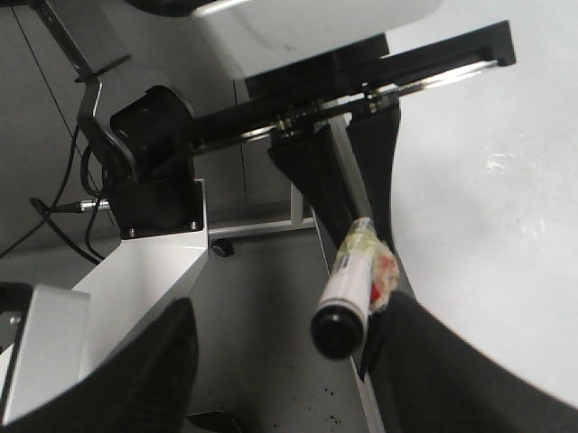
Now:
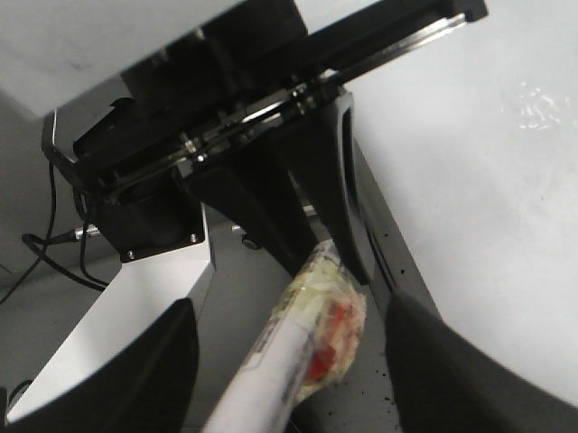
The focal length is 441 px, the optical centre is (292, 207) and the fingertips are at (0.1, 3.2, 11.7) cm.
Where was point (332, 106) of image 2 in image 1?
[398, 110]
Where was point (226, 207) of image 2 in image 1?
[295, 175]
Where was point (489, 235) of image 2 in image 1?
[471, 247]
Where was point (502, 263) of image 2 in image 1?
[479, 270]
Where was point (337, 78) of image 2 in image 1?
[397, 91]
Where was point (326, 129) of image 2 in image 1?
[393, 126]
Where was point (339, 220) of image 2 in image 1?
[383, 200]
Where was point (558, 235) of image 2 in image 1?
[527, 251]
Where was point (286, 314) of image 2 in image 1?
[354, 252]
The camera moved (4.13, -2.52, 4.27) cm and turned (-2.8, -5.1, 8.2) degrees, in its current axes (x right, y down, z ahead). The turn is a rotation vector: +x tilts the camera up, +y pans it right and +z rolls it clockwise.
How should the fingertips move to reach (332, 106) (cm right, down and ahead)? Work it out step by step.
Same point in image 1: (398, 110)
Lens distortion: small
Corrected for the turn = (398, 110) rotated by (2.8, 5.1, -8.2) degrees = (425, 67)
Parallax in x = 425 - 332 = 93 px
Pixels from centre = 425 - 292 = 133 px
Depth = (focal length * move right - pixels from centre * move ahead) / parallax = (441 * 4.13 - 133 * 4.27) / 93 = (1821.33 - 567.91) / 93 = 1253.42 / 93 = 13.5 cm
Right of the camera = (x - centre x) * depth / focal length = (332 - 292) * 13.5 / 441 = 1.2 cm
Down from the camera = (y - centre y) * depth / focal length = (106 - 207) * 13.5 / 441 = -3.1 cm
From the fingertips = (right, down, depth) - fingertips = (1.2, -3.1, 13.5) - (0.1, 3.2, 11.7) = (1.1, -6.3, 1.8) cm
If I closed now, would that point be between the fingertips? no
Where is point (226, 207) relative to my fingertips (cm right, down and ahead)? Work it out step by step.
Same point in image 1: (295, 175)
Lens distortion: small
Corrected for the turn = (295, 175) rotated by (2.8, 5.1, -8.2) degrees = (328, 150)
Parallax in x = 328 - 226 = 102 px
Pixels from centre = 328 - 292 = 36 px
Depth = (focal length * move right - pixels from centre * move ahead) / parallax = (441 * 4.13 - 36 * 4.27) / 102 = (1821.33 - 153.72) / 102 = 1667.61 / 102 = 16.3 cm
Right of the camera = (x - centre x) * depth / focal length = (226 - 292) * 16.3 / 441 = -2.4 cm
Down from the camera = (y - centre y) * depth / focal length = (207 - 207) * 16.3 / 441 = 0.0 cm
From the fingertips = (right, down, depth) - fingertips = (-2.4, 0.0, 16.3) - (0.1, 3.2, 11.7) = (-2.5, -3.2, 4.6) cm
If I closed now, would that point be between the fingertips? no
